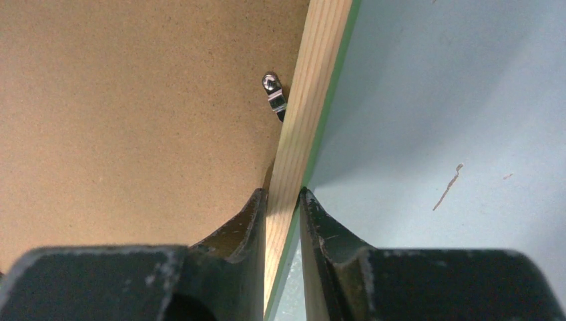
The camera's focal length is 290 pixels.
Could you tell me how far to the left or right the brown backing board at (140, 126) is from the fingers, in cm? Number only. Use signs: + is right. -8.5
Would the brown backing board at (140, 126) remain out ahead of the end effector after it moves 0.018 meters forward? yes
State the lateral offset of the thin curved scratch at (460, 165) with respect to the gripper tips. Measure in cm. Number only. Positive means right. 7.6
